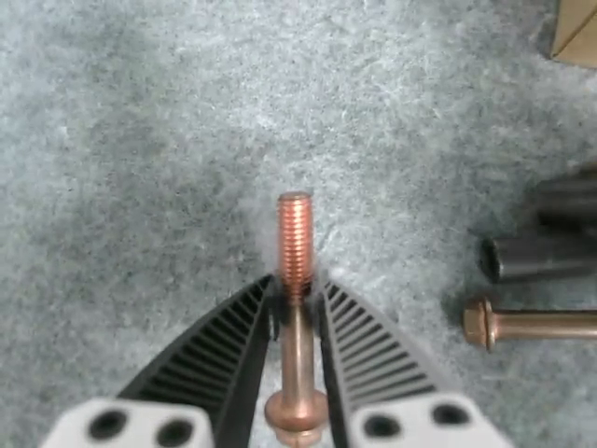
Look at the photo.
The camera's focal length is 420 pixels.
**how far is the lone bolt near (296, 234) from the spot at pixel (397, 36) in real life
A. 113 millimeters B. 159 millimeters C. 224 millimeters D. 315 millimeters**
A

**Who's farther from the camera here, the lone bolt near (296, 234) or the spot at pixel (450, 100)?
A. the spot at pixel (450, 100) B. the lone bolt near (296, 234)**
A

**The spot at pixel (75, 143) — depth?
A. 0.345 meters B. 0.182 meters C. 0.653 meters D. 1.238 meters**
B

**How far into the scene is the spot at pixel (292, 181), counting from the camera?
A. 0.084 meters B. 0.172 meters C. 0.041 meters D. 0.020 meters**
B

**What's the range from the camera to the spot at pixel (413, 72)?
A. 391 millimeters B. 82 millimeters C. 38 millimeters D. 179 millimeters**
D

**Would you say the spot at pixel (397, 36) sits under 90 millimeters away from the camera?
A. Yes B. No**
B

